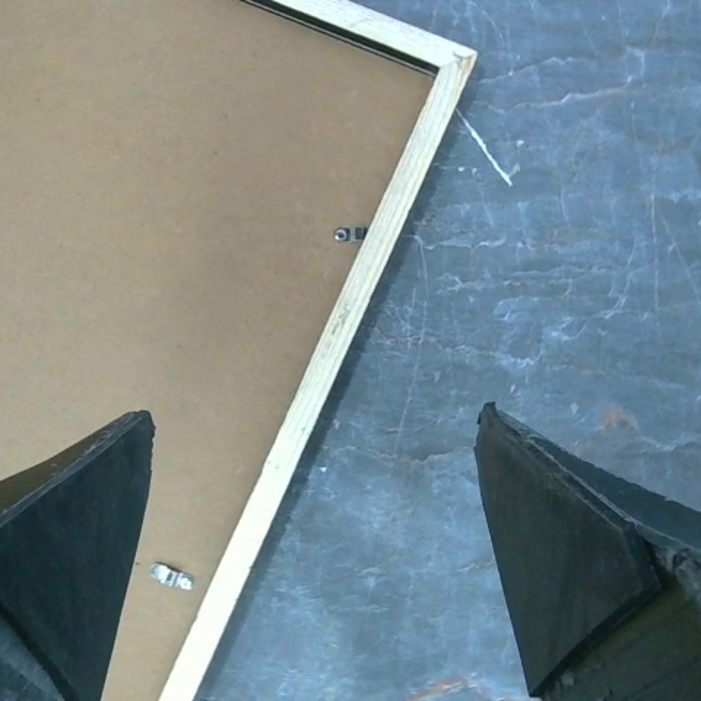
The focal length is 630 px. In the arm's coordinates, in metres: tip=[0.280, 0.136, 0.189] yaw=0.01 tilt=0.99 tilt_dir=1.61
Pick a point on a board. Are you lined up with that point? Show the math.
Board: at (24, 251)
Where the gripper would land, going straight down: (330, 422)
Offset right in the picture ~ -0.167 m
Offset up in the picture ~ 0.092 m
Picture right, in the arm's axes = (cos(yaw), sin(yaw)) = (cos(0.01), sin(0.01)) = (1.000, 0.010)
Picture up, in the arm's axes = (-sin(yaw), cos(yaw)) = (-0.010, 1.000)
Move = offset right * picture right + offset up * picture up = -0.167 * (1.000, 0.010) + 0.092 * (-0.010, 1.000) = (-0.168, 0.090) m
New position = tip + move = (0.280, 0.136) + (-0.168, 0.090) = (0.112, 0.226) m
Distance to move = sqrt((-0.168)**2 + 0.090**2) = 0.191 m
Lined up (within 0.02 m)? 0.191 >= 0.02, so no
